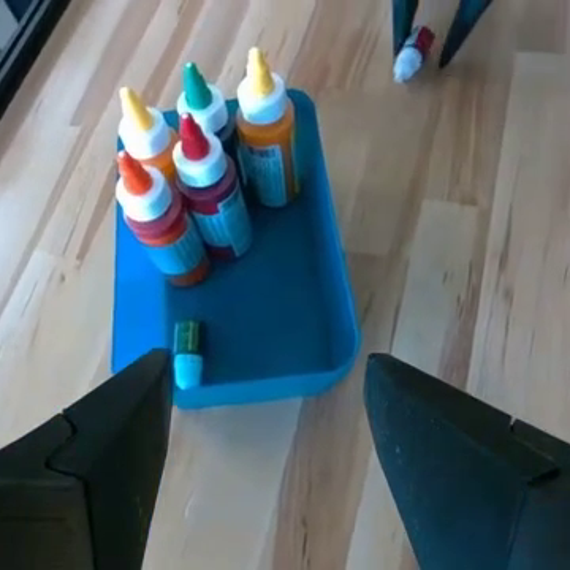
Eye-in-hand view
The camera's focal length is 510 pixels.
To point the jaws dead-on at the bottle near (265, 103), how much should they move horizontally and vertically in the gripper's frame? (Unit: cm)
0.8 cm to the right, 5.5 cm up

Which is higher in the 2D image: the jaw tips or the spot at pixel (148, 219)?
the spot at pixel (148, 219)

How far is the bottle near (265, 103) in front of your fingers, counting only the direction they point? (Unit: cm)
20.2 cm

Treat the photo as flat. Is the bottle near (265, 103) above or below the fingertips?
above

